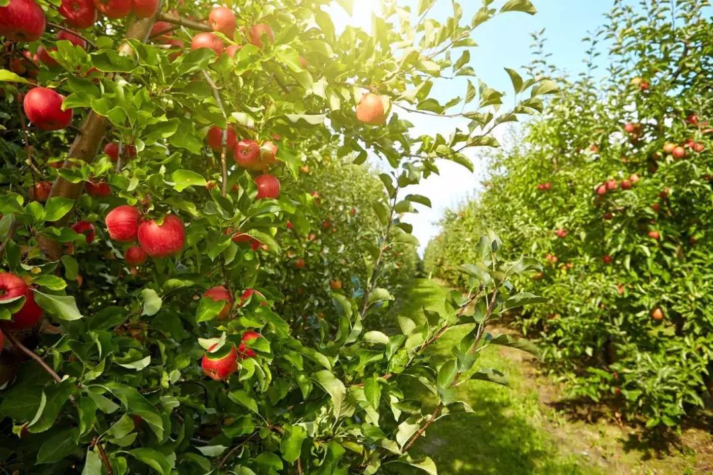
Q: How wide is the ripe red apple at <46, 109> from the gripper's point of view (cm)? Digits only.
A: 9
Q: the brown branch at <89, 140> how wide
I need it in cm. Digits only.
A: 4
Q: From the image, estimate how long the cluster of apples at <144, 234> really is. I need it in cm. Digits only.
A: 13
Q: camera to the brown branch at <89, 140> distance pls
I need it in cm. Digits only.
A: 84
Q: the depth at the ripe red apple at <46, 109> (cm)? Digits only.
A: 78
